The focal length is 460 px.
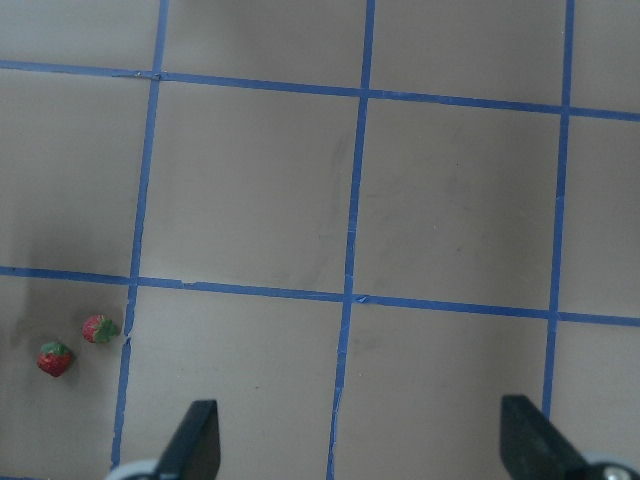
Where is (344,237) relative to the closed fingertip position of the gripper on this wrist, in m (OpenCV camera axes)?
(0.014, -0.063, 0.371)

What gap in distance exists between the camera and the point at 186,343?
0.526 metres

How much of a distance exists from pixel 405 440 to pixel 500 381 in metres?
0.127

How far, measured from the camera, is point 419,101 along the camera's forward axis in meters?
0.536

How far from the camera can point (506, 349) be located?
53.0 centimetres

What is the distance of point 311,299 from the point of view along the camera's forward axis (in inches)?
20.81

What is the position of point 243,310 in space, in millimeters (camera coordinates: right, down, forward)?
(-88, 78, 527)

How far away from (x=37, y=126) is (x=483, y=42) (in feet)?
1.718

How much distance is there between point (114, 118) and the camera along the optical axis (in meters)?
0.532

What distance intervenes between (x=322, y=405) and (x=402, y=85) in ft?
1.239

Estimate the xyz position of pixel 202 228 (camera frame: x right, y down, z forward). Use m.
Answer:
(-0.135, -0.015, 0.529)

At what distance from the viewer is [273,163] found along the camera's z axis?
1.747ft

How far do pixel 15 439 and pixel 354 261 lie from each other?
432 millimetres

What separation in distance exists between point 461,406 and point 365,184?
275 mm

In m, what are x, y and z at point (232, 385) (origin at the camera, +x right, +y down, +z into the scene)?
(-0.100, 0.163, 0.525)

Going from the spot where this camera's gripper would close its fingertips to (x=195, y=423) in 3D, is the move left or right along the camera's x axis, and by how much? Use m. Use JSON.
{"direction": "left", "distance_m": 0.047}

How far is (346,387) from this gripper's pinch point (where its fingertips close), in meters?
0.382

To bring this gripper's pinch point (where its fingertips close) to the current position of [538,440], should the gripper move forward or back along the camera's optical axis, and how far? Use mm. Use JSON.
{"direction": "back", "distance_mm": 41}

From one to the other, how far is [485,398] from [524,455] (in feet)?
1.434

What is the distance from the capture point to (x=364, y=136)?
1.754 feet

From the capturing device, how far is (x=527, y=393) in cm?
52.8

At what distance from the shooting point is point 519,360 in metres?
0.529
